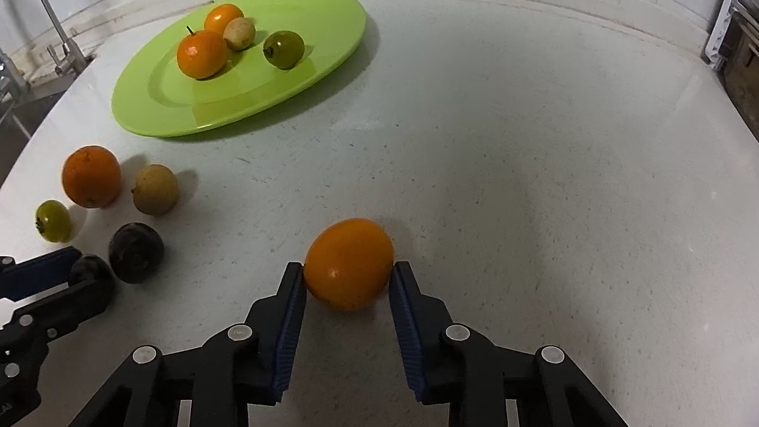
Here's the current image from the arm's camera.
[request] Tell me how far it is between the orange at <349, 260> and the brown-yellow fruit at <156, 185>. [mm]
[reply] 109 mm
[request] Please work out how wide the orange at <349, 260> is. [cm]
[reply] 2.9 cm
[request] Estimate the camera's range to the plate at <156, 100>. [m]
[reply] 0.211 m
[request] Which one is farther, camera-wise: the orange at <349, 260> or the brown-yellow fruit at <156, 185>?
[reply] the brown-yellow fruit
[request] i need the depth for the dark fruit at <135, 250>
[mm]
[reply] 123 mm
